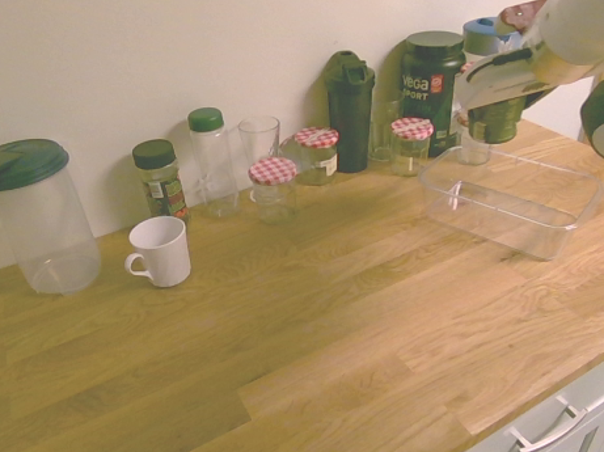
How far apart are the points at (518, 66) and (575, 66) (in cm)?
6.4
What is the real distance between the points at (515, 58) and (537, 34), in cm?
3.2
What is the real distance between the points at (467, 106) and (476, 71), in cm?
6.4
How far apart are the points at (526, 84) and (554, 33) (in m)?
0.10
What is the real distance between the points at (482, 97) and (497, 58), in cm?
6.0
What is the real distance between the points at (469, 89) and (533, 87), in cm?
9.2
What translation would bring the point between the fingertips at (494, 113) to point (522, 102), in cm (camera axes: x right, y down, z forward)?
3.4, -1.1, -1.7
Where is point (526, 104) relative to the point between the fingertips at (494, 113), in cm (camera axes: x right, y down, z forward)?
3.6, -0.7, -2.5
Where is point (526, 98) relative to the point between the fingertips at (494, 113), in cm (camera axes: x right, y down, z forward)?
3.5, -1.3, -2.9
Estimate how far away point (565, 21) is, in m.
0.51
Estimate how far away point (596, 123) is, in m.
0.47
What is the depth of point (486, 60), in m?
0.59
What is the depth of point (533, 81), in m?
0.62
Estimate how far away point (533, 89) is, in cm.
65.0
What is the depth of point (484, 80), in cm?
59.1
